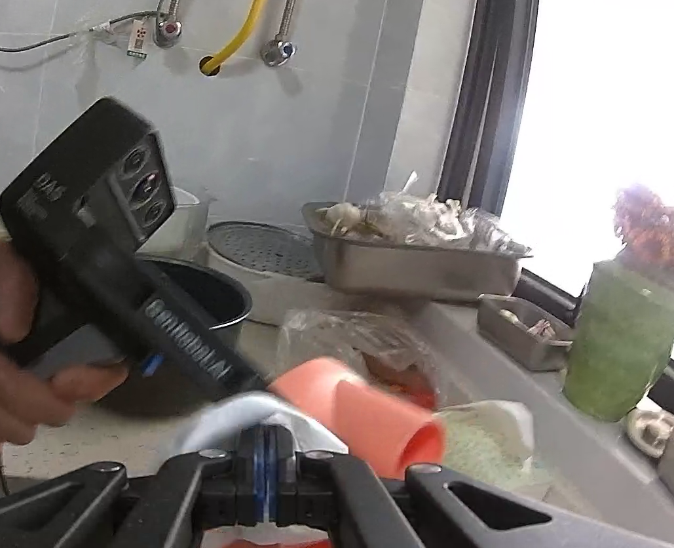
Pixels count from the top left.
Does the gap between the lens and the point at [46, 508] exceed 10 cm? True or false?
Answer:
False.
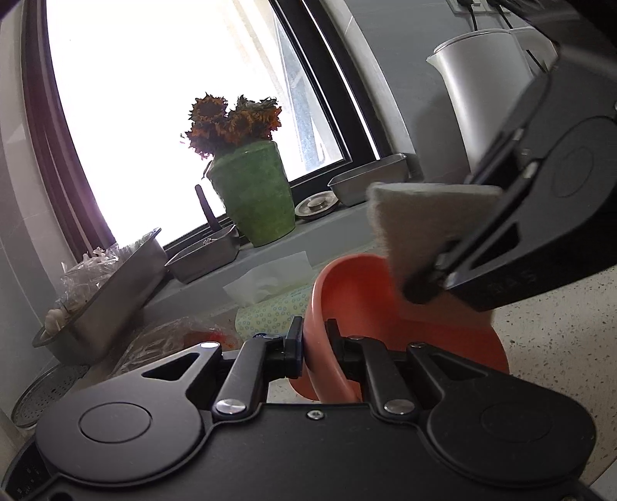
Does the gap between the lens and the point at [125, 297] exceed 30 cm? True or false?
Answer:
True.
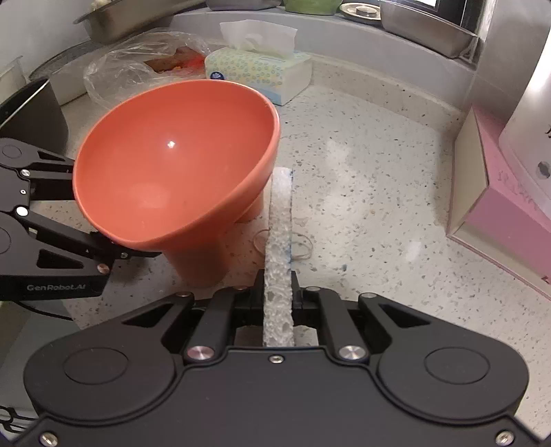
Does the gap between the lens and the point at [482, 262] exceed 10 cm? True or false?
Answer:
True.
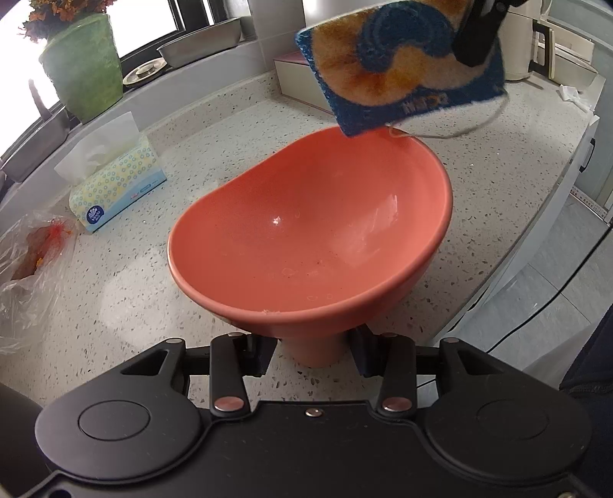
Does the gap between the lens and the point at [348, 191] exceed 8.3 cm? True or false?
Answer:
True.
